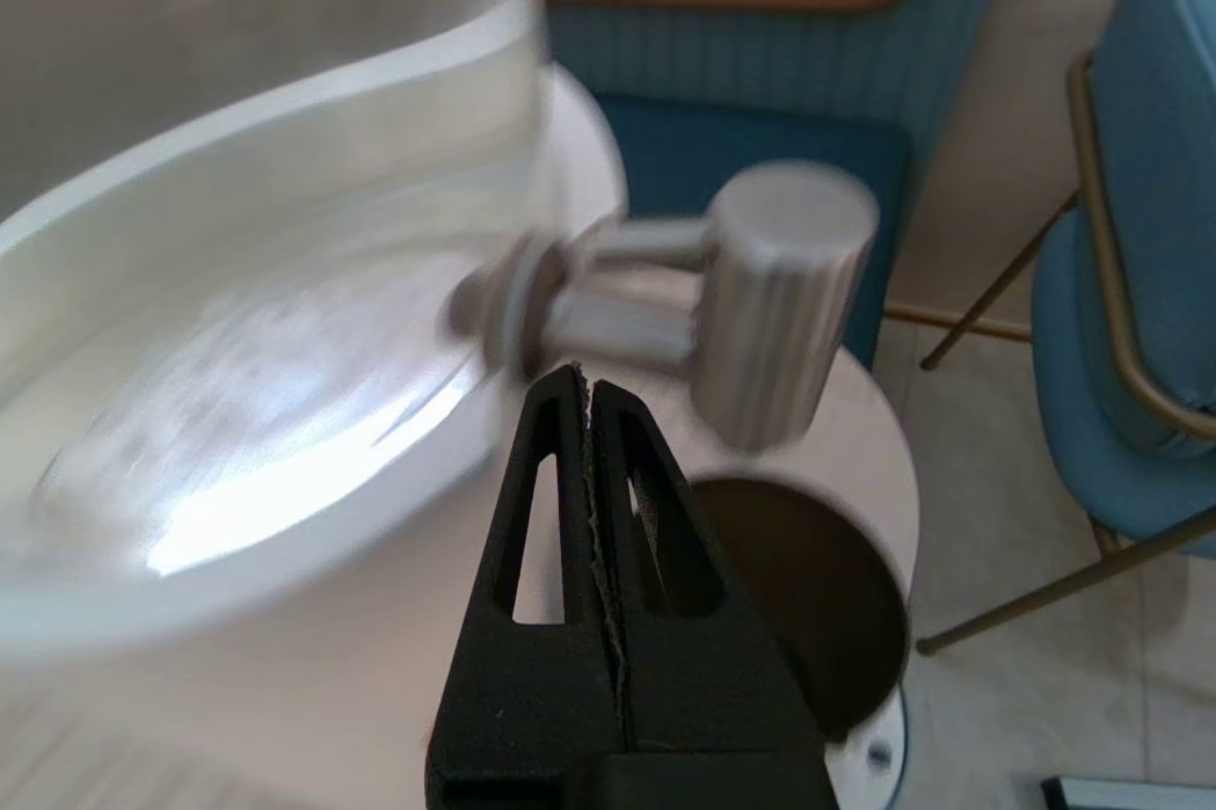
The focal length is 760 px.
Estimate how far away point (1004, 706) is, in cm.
100.7
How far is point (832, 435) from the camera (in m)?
0.400
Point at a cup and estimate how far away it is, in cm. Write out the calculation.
Location: (810, 604)
Opposite edges: (763, 481), (885, 698)
Span in pixels = √((885 − 763)² + (698 − 481)²) = 249 px
Actual span ≈ 6.4 cm
Distance = focal length × actual span / span in pixels = 760 × 6.4 / 249 = 19.5 cm
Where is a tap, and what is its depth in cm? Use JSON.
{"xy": [774, 303], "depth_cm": 11.9}
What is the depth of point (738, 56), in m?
1.051
